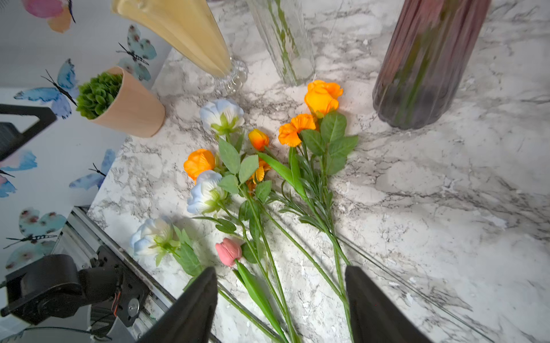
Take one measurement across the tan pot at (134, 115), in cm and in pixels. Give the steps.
Physical size: about 11.8 cm
Opposite edges: (123, 131), (140, 82)
Size in pixels = sqrt((140 - 123)^2 + (131 - 82)^2) = 52 px
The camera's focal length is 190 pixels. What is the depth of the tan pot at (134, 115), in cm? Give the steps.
Depth = focal length * physical size / size in pixels = 190 * 11.8 / 52 = 43.1 cm
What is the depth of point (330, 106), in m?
0.310
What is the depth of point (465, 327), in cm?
21.9
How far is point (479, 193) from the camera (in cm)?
24.6
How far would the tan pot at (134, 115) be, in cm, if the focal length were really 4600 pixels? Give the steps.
Depth = focal length * physical size / size in pixels = 4600 * 11.8 / 52 = 1043.8 cm
